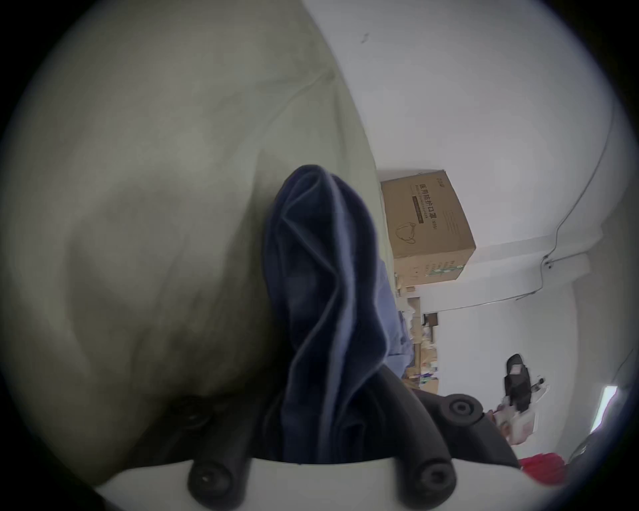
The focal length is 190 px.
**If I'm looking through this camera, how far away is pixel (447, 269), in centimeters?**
102.5cm

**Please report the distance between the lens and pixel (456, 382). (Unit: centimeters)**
214.4cm

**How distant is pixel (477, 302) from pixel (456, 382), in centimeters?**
143.7cm

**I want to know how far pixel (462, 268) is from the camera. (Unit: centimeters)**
101.8cm

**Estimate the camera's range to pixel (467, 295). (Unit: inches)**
102.4in

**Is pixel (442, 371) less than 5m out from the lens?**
yes

